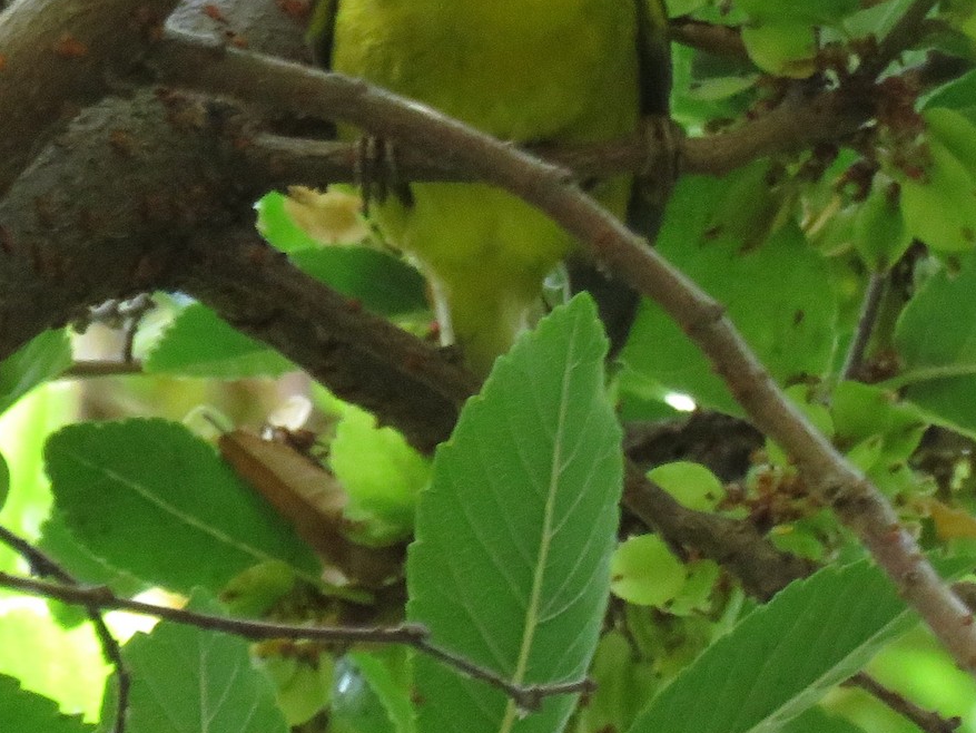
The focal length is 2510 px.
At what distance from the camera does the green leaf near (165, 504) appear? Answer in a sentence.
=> That's 33.0 cm.
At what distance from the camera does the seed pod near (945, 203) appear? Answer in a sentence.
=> That's 30.3 cm.
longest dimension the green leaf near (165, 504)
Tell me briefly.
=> Looks like 3.8 cm.
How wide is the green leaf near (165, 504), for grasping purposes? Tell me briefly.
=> 1.9 cm wide.
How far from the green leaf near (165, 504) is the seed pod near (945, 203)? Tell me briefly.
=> Roughly 11.0 cm in a straight line.
